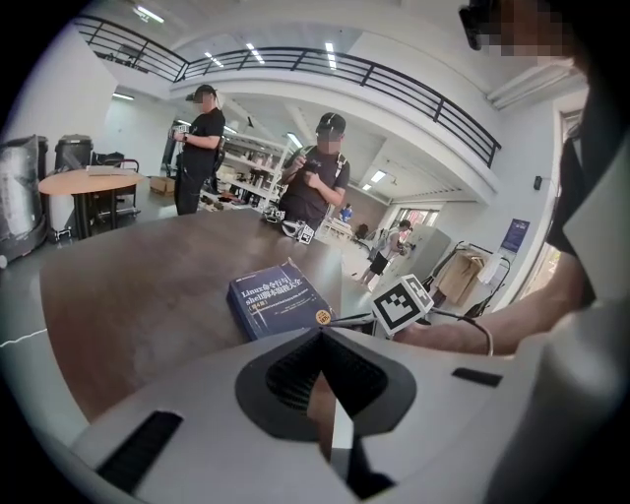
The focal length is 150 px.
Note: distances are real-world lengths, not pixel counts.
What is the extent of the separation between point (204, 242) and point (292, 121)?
4122 millimetres

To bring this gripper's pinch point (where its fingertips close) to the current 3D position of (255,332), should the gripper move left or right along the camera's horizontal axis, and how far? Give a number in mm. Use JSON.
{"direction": "left", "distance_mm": 130}

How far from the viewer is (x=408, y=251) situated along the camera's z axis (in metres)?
2.899

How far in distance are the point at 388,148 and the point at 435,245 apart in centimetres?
202.1

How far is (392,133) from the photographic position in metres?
1.599

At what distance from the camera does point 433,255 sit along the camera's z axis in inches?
92.84

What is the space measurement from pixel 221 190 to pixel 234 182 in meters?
0.674

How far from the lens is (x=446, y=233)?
2465 mm

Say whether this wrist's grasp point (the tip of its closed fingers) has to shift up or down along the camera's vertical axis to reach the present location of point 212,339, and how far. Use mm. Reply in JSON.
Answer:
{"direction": "down", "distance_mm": 110}

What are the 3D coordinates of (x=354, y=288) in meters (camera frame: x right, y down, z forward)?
(0.712, 0.662, 2.763)

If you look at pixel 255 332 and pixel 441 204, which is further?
pixel 441 204

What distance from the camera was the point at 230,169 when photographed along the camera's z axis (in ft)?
8.088

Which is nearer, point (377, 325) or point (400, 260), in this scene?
point (377, 325)

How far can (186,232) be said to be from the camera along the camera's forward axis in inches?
18.06

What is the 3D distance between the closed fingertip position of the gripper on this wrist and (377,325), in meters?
0.147

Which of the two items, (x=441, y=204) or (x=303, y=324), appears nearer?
(x=303, y=324)

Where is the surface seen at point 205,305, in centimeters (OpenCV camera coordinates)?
(-25.4, 11.6, 28.0)

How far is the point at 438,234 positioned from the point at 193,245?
3.205 metres

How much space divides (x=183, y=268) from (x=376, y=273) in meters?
3.105

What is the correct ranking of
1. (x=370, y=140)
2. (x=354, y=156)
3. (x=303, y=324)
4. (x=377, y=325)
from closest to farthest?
1. (x=377, y=325)
2. (x=303, y=324)
3. (x=370, y=140)
4. (x=354, y=156)

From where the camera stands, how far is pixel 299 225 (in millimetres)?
871

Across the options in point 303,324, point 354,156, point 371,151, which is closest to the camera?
point 303,324

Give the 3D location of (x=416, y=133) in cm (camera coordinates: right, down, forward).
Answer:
(137.2, -167.9, 149.2)

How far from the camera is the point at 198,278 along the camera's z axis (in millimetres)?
332

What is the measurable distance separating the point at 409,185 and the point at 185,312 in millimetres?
4960

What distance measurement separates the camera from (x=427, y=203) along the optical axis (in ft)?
11.615

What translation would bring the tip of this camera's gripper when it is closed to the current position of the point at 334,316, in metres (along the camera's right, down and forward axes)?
(0.032, 0.098, 0.235)
